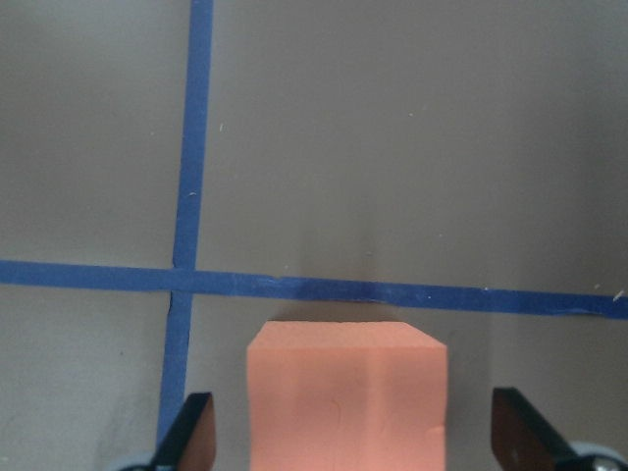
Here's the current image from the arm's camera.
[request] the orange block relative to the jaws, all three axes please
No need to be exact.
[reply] left by 2 mm, up by 14 mm, back by 26 mm
